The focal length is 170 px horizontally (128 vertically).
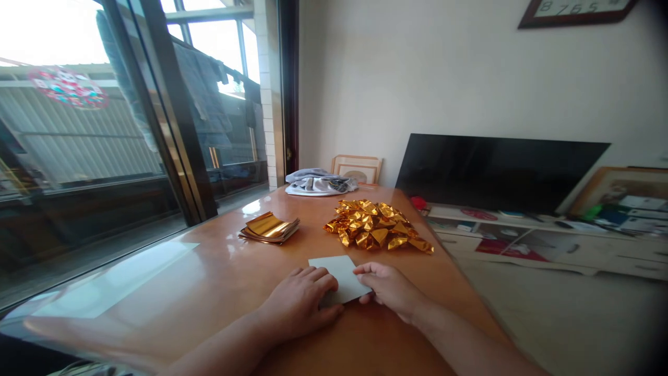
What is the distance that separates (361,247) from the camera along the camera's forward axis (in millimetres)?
484

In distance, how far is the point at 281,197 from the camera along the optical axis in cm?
174.0

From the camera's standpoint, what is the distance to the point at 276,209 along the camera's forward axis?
6.108ft

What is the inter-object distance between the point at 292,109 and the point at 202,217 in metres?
1.18

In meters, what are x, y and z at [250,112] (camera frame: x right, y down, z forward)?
(-1.125, -1.413, 2.212)

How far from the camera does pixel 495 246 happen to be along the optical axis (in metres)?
1.43

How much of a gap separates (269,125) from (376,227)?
4.765 ft

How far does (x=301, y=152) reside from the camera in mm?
1555

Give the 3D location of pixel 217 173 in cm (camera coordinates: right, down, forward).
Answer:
(-89.8, -19.7, 127.0)

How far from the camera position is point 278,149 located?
4.917ft

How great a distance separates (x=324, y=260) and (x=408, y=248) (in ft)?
0.84

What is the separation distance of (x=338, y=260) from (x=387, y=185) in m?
1.64

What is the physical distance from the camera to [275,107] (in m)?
1.29

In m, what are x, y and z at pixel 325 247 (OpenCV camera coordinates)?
(-0.030, 0.215, 0.491)

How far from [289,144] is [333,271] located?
1367mm

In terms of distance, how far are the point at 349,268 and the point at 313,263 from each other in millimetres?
92

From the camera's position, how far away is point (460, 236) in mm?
1422

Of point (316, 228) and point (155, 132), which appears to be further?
point (155, 132)

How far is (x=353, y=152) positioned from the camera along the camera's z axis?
6.165 ft
